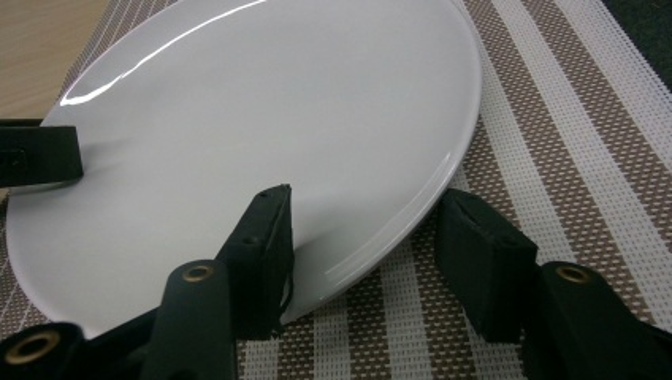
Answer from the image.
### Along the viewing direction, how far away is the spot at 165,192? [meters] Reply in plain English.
The distance between the lens and the spot at 165,192 is 0.141 meters.

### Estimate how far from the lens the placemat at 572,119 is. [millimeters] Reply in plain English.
The depth of the placemat at 572,119 is 121 millimeters.

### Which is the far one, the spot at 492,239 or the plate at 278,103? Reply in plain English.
Of the spot at 492,239 and the plate at 278,103, the camera is farther from the plate at 278,103.

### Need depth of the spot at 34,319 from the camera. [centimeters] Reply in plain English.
In this image, the depth of the spot at 34,319 is roughly 13.3 centimeters.

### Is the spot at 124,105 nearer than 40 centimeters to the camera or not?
Yep

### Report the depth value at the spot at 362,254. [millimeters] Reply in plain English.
From the lens, the spot at 362,254 is about 89 millimeters away.

